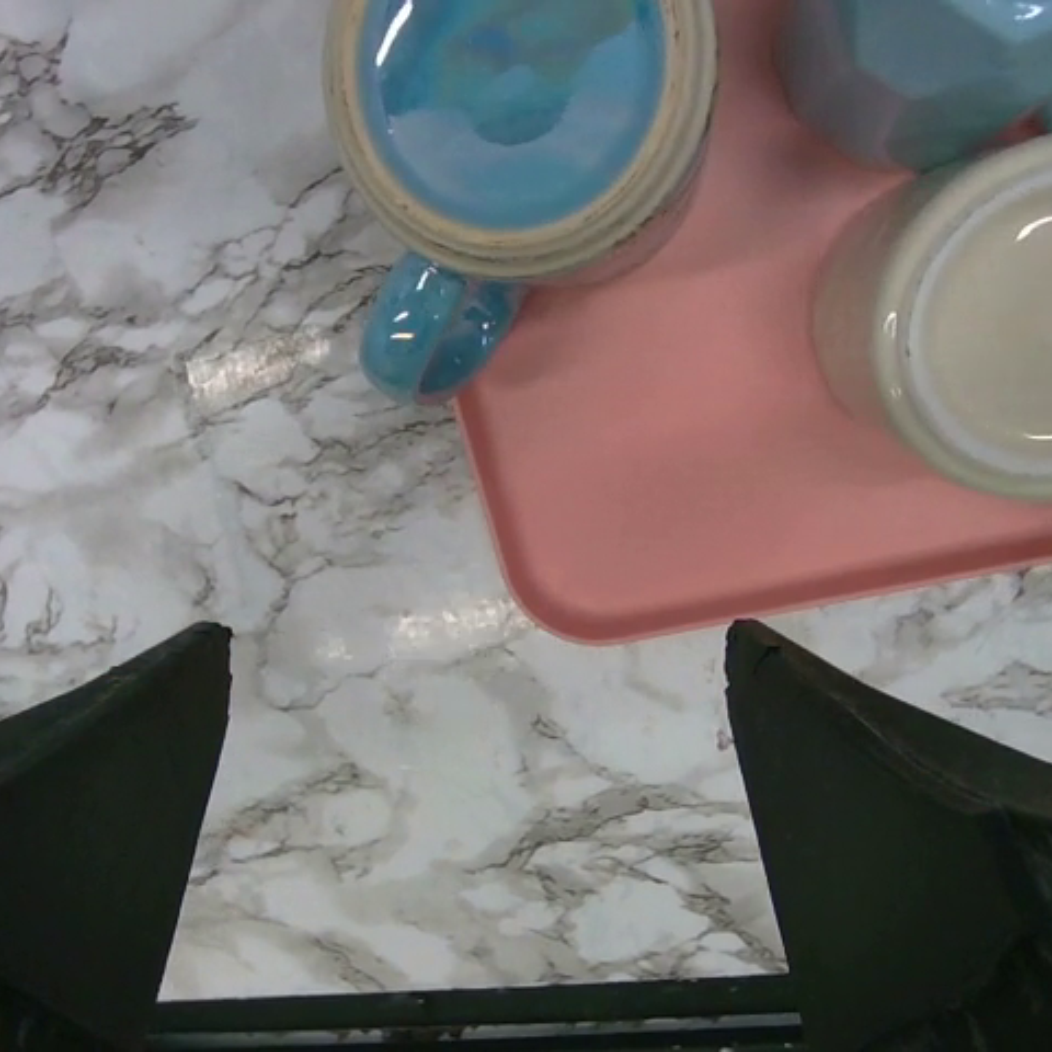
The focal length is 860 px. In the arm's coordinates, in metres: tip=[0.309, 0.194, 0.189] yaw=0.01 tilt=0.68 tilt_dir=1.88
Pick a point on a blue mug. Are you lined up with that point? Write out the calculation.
Blue mug: pixel (516, 99)
Spot straight below the gripper: (602, 483)
Gap right in the image ≈ -0.003 m
Gap up in the image ≈ 0.099 m
Image right, in the arm's axes = (cos(yaw), sin(yaw)) = (cos(0.01), sin(0.01)) = (1.000, 0.010)
Image up, in the arm's axes = (-sin(yaw), cos(yaw)) = (-0.010, 1.000)
Move = gap right · image right + gap up · image up = -0.003 · (1.000, 0.010) + 0.099 · (-0.010, 1.000) = (-0.004, 0.099) m
Target = tip + move = (0.309, 0.194) + (-0.004, 0.099) = (0.305, 0.293) m
Distance to move = √((-0.004)² + 0.099²) = 0.099 m
Lined up (within 0.02 m)? 0.099 ≥ 0.02, so no
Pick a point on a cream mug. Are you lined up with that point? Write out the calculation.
Cream mug: pixel (1042, 318)
Spot straight below the gripper: (602, 483)
Gap right in the image ≈ 0.111 m
Gap up in the image ≈ 0.055 m
Image right, in the arm's axes = (cos(yaw), sin(yaw)) = (cos(0.01), sin(0.01)) = (1.000, 0.010)
Image up, in the arm's axes = (-sin(yaw), cos(yaw)) = (-0.010, 1.000)
Move = gap right · image right + gap up · image up = 0.111 · (1.000, 0.010) + 0.055 · (-0.010, 1.000) = (0.110, 0.056) m
Target = tip + move = (0.309, 0.194) + (0.110, 0.056) = (0.419, 0.250) m
Distance to move = √(0.110² + 0.056²) = 0.123 m
Lined up (within 0.02 m)? 0.123 ≥ 0.02, so no
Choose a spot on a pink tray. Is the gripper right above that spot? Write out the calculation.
Pink tray: pixel (680, 494)
Spot straight below the gripper: (602, 483)
Gap right in the image ≈ 0.028 m
Gap up in the image ≈ -0.003 m
Image right, in the arm's axes = (cos(yaw), sin(yaw)) = (cos(0.01), sin(0.01)) = (1.000, 0.010)
Image up, in the arm's axes = (-sin(yaw), cos(yaw)) = (-0.010, 1.000)
Move = gap right · image right + gap up · image up = 0.028 · (1.000, 0.010) + (-0.003) · (-0.010, 1.000) = (0.028, -0.003) m
Target = tip + move = (0.309, 0.194) + (0.028, -0.003) = (0.337, 0.191) m
Distance to move = √(0.028² + (-0.003)²) = 0.028 m
Lined up (within 0.02 m)? 0.028 ≥ 0.02, so no
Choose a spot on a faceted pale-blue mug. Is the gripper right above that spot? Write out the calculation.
Faceted pale-blue mug: pixel (943, 66)
Spot straight below the gripper: (602, 483)
Gap right in the image ≈ 0.083 m
Gap up in the image ≈ 0.105 m
Image right, in the arm's axes = (cos(yaw), sin(yaw)) = (cos(0.01), sin(0.01)) = (1.000, 0.010)
Image up, in the arm's axes = (-sin(yaw), cos(yaw)) = (-0.010, 1.000)
Move = gap right · image right + gap up · image up = 0.083 · (1.000, 0.010) + 0.105 · (-0.010, 1.000) = (0.082, 0.106) m
Target = tip + move = (0.309, 0.194) + (0.082, 0.106) = (0.391, 0.300) m
Distance to move = √(0.082² + 0.106²) = 0.134 m
Lined up (within 0.02 m)? 0.134 ≥ 0.02, so no
